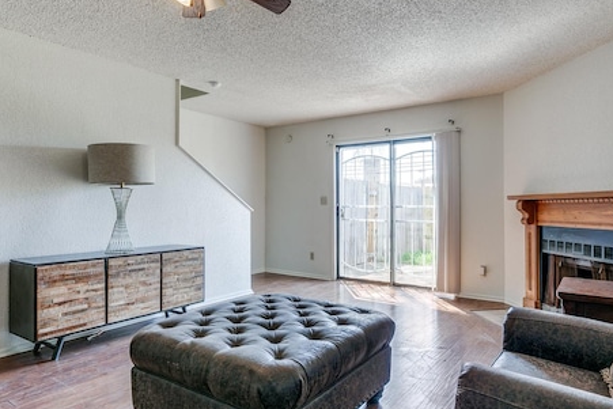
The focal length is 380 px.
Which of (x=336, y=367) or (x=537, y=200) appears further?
(x=537, y=200)

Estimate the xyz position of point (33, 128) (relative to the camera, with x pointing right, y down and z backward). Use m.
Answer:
(-2.11, -0.60, -3.19)

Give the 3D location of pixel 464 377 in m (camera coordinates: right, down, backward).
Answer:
(0.50, 0.54, -1.15)

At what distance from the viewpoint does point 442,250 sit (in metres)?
4.60

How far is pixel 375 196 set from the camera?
5355 millimetres

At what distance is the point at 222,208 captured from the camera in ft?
14.8

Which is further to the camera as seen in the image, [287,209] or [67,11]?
[287,209]

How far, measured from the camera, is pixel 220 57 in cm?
344

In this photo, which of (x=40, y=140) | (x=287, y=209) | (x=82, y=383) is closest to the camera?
(x=82, y=383)

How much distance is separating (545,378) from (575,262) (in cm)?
245

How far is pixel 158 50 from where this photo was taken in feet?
11.0

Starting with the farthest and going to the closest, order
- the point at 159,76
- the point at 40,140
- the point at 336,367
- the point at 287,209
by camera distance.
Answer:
1. the point at 287,209
2. the point at 159,76
3. the point at 40,140
4. the point at 336,367

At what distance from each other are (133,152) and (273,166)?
3.27 meters

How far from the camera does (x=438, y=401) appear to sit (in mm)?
2118

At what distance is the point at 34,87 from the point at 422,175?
162 inches

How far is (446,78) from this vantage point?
3.74m

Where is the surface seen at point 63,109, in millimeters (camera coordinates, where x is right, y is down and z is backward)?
(-1983, -793, -3340)

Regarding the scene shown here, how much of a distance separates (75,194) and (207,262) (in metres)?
1.44

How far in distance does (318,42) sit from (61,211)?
252 centimetres

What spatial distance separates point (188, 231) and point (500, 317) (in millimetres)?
3337

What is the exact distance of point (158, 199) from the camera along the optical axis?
392 centimetres

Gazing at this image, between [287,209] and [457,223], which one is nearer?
[457,223]

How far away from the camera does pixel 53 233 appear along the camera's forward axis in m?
3.29
